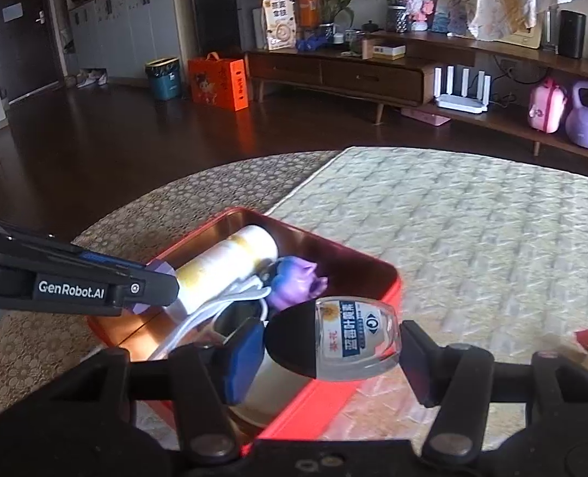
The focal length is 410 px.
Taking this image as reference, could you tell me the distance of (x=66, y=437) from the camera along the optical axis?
2.12 inches

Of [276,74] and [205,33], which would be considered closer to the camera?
[276,74]

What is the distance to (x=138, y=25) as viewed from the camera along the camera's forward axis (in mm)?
2880

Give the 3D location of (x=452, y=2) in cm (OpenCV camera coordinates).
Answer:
(72.5, -112.4, 157.9)

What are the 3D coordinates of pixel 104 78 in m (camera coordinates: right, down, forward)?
(-2.037, -1.667, 3.721)

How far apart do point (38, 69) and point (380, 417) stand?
5.649 meters

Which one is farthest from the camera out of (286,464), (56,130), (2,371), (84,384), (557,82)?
(56,130)

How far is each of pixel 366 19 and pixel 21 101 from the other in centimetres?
440.9

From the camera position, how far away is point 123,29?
306.5 cm

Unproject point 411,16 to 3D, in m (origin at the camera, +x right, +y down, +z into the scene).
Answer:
(0.544, -1.069, 1.682)

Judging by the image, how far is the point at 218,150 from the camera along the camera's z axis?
189.6 centimetres

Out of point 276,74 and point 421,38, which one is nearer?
point 421,38

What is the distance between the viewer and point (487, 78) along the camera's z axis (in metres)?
1.521

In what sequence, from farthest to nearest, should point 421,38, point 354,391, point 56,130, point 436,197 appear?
point 56,130 > point 421,38 > point 436,197 > point 354,391

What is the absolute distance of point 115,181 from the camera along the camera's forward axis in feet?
5.861

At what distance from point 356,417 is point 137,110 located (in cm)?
289.3

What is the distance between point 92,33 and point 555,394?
184.76 inches

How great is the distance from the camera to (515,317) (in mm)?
311

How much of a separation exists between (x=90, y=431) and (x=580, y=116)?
1.699 meters

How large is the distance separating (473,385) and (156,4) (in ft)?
10.775

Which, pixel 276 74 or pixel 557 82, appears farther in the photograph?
pixel 276 74

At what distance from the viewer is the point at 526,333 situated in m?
0.295

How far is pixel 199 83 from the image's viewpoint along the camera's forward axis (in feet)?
8.041
